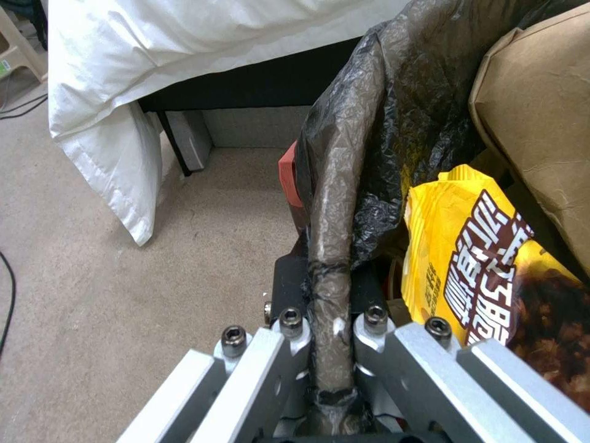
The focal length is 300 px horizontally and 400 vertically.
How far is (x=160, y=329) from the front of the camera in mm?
648

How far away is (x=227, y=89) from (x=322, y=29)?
0.26 meters

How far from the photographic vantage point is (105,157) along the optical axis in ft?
2.23

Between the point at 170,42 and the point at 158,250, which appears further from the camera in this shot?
the point at 158,250

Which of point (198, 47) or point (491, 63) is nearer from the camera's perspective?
point (491, 63)

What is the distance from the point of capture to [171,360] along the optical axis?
607mm

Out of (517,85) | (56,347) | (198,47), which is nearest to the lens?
(517,85)

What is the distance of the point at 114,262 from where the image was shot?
2.538 feet

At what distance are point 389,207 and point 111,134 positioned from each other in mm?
710

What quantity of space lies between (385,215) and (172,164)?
3.041ft

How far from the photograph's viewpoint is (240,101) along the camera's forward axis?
675 millimetres

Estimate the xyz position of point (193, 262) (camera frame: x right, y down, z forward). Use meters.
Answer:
(-0.246, 0.073, 0.728)

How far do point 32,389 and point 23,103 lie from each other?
1.31 meters

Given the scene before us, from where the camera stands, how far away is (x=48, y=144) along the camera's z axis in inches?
46.19

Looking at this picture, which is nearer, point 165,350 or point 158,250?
point 165,350

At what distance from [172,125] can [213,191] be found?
6.69 inches

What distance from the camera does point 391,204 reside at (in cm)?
13.7

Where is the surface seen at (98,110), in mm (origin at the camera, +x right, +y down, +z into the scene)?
(-406, -173, 617)

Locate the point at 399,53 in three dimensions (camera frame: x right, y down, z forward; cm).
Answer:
(5.0, -6.1, 14.3)

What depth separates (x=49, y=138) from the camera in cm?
119.3

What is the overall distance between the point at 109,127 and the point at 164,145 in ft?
1.14

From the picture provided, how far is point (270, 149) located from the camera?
35.32 inches

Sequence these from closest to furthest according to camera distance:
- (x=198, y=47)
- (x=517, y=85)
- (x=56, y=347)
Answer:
(x=517, y=85) < (x=198, y=47) < (x=56, y=347)
